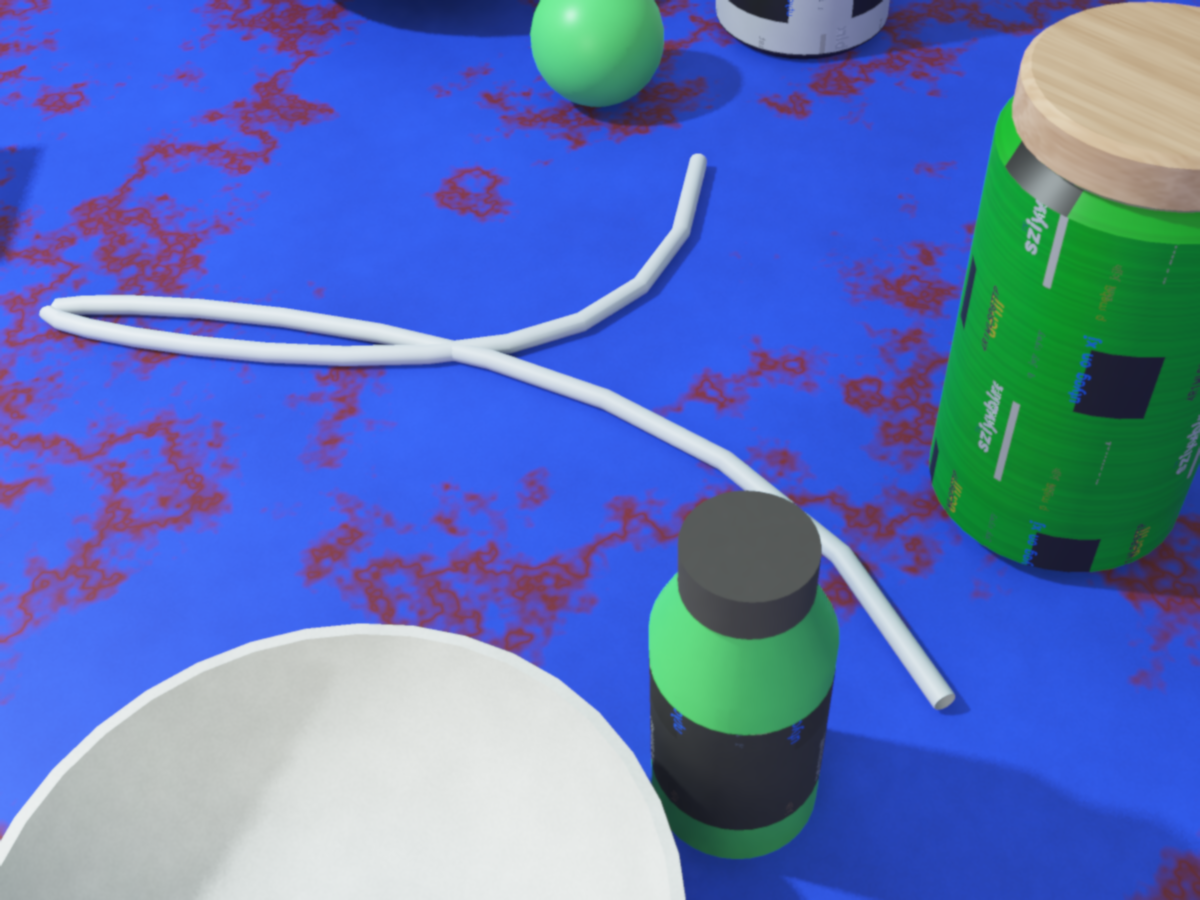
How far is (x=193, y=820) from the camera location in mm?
346

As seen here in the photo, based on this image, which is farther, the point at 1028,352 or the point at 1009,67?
the point at 1009,67

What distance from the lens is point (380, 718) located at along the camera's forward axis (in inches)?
14.02

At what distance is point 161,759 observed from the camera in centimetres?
34.2

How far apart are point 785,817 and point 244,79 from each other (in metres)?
0.408

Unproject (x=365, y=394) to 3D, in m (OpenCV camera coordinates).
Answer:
(-0.078, -0.018, 0.470)

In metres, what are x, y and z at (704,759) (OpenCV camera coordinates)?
(0.024, 0.070, 0.322)

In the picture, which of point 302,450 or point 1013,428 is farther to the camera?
point 302,450

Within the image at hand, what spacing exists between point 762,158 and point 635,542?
19.8 cm

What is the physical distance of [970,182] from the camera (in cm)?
53.6

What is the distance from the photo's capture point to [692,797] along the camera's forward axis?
337 mm

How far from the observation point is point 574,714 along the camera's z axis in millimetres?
332

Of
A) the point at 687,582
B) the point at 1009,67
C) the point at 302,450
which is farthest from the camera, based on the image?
the point at 1009,67

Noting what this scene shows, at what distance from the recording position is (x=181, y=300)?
1.625ft

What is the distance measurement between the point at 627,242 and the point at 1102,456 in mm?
209

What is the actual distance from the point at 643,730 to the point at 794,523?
0.342ft

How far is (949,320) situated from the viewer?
48.4cm

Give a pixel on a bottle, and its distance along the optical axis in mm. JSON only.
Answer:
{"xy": [741, 676], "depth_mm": 299}
